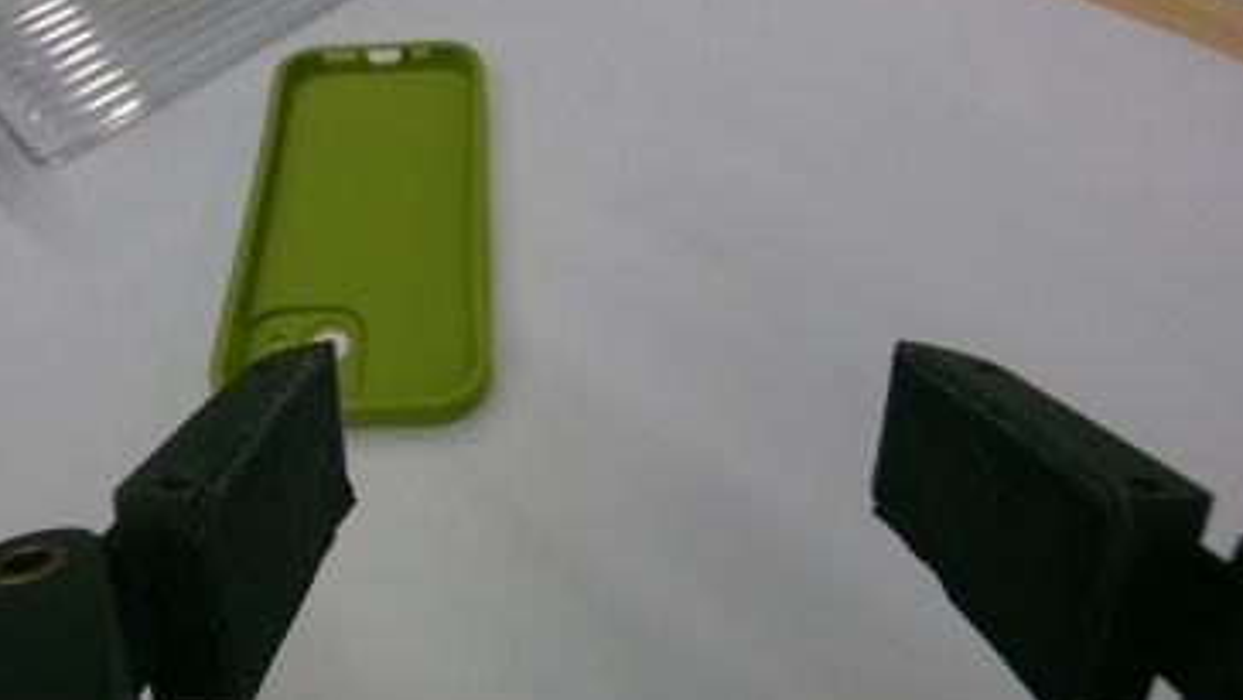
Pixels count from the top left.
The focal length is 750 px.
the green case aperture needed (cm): 7.7
